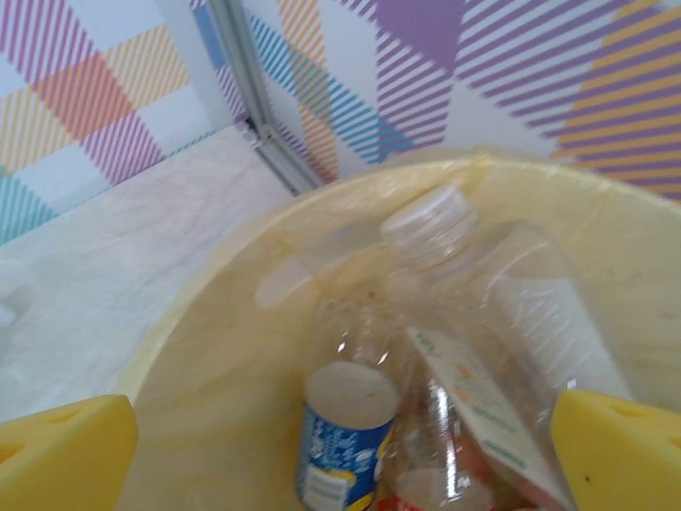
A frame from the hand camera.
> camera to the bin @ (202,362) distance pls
about 17 centimetres
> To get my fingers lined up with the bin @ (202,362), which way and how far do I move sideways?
6 centimetres left
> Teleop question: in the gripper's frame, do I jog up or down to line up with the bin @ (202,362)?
down
